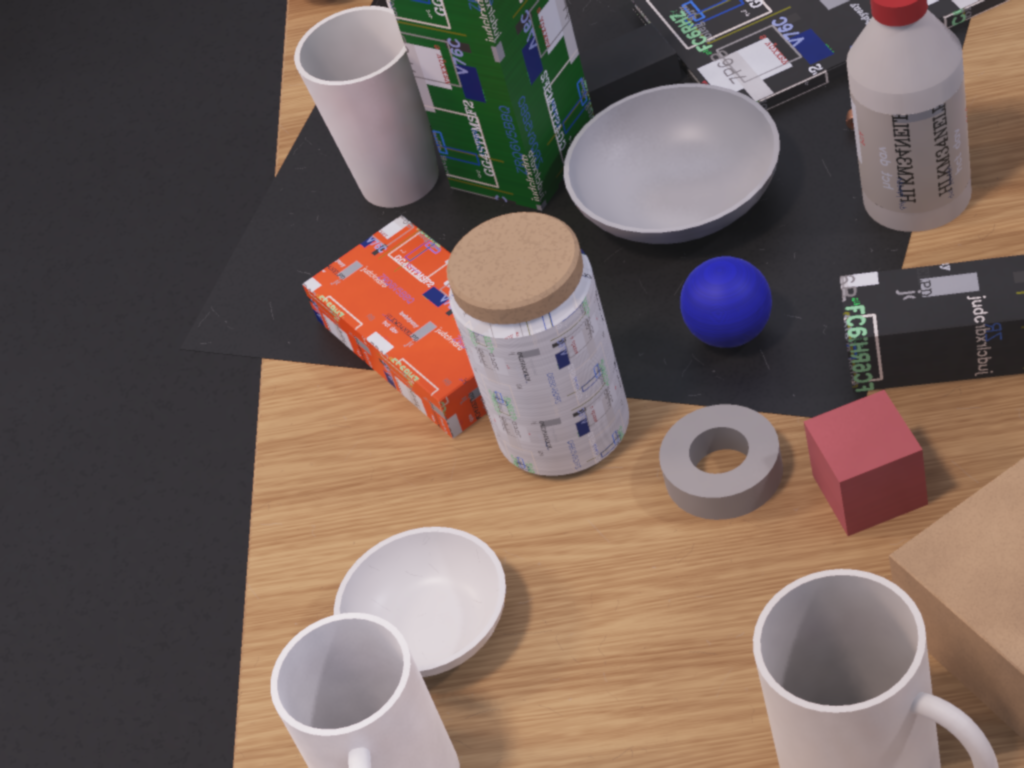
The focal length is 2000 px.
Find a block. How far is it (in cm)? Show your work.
Location: (629, 66)
Opposite edges: (586, 84), (672, 48)
Apparent size = sqrt((672 - 586)^2 + (84 - 48)^2) = 93 px
Physical size ≈ 6.0 cm
Depth = focal length * physical size / apparent size = 2000 * 6.0 / 93 = 129.0 cm
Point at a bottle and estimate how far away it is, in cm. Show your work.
Location: (910, 117)
Opposite edges: (853, 119), (965, 110)
Apparent size = sqrt((965 - 853)^2 + (119 - 110)^2) = 112 px
Physical size ≈ 6.2 cm
Depth = focal length * physical size / apparent size = 2000 * 6.2 / 112 = 110.7 cm
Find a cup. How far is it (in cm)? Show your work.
Location: (372, 104)
Opposite edges: (336, 13), (400, 205)
Apparent size = sqrt((400 - 336)^2 + (205 - 13)^2) = 202 px
Physical size ≈ 12.6 cm
Depth = focal length * physical size / apparent size = 2000 * 12.6 / 202 = 124.8 cm
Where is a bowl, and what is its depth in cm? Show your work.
Location: (672, 162)
Opposite edges: (568, 190), (778, 137)
Apparent size = sqrt((778 - 568)^2 + (190 - 137)^2) = 217 px
Physical size ≈ 12.9 cm
Depth = focal length * physical size / apparent size = 2000 * 12.9 / 217 = 118.9 cm
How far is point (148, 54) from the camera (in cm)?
298.1
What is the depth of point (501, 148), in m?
1.211
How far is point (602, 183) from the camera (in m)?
1.227
